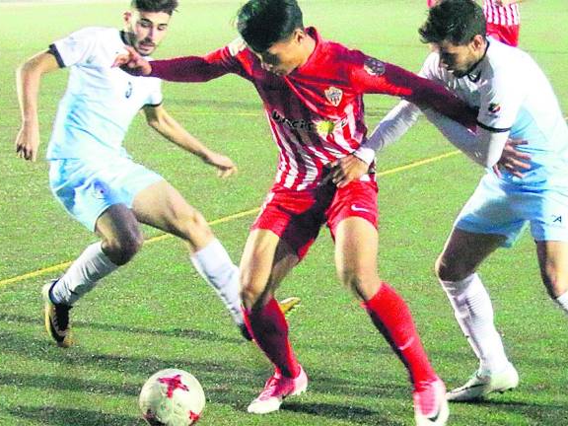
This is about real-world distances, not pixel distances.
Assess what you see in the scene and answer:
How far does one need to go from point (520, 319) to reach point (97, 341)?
2690 millimetres

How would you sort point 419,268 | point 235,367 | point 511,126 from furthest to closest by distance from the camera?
point 419,268
point 235,367
point 511,126

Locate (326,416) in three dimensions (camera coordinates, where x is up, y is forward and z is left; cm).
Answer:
(-100, 1226, -21)

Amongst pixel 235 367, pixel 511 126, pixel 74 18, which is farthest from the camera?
pixel 74 18

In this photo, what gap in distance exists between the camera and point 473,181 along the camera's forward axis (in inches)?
932

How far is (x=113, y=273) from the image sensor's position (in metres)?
17.7

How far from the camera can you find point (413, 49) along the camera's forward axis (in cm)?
4872

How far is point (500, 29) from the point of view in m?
25.3

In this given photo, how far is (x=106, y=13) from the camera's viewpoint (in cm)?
6988

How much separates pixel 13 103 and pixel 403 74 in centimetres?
2406

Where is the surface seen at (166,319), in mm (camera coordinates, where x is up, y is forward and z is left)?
(-669, 15550, 737)

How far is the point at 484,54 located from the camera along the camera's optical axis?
1150 centimetres

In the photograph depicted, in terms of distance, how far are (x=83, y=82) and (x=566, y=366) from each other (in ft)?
11.6

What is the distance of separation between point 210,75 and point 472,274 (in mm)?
1676

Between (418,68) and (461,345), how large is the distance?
94.1ft

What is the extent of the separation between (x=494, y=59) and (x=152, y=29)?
357 cm

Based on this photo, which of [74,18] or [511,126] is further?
[74,18]

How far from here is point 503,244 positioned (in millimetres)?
12549

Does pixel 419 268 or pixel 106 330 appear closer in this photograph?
pixel 106 330

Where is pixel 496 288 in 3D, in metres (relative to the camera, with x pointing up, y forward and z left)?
(-0.51, 16.83, -1.44)

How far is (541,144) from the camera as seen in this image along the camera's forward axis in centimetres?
1202

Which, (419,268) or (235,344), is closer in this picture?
(235,344)

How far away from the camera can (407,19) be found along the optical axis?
64963 mm
